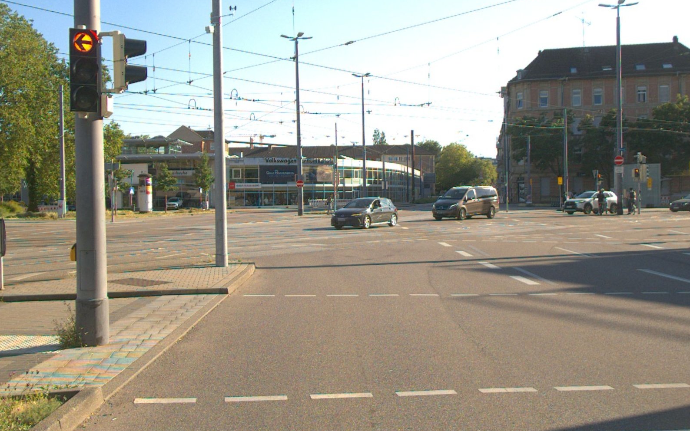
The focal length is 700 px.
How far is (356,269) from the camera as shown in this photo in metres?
15.8

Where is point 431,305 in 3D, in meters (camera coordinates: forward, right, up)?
(10.60, 1.30, -1.29)

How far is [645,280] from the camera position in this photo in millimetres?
14047

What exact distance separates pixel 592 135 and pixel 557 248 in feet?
207

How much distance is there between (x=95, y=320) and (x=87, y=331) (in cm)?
16

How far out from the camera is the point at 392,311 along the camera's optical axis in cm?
1006

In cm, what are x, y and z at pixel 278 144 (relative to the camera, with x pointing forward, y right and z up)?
(5636, -540, 548)

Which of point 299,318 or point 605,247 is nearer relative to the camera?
point 299,318

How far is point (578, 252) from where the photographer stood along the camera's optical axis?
20.1m

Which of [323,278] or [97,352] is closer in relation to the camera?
[97,352]

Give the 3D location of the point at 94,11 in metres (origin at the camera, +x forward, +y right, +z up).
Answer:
(7.24, -2.62, 2.03)

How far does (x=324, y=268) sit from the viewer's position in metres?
15.7

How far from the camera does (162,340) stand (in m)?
7.64

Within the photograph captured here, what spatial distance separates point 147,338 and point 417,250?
1354 centimetres

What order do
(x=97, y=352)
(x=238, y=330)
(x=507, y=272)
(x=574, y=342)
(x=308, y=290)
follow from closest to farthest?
(x=97, y=352), (x=574, y=342), (x=238, y=330), (x=308, y=290), (x=507, y=272)

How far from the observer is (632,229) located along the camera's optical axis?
3056cm

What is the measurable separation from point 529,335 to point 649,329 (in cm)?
165

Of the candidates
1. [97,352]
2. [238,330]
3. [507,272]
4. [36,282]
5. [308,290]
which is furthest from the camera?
[507,272]

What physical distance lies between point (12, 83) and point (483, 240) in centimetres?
5544

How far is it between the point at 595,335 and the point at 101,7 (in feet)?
21.4

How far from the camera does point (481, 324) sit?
29.2 feet

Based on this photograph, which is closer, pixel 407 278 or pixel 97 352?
pixel 97 352

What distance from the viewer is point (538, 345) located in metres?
7.84
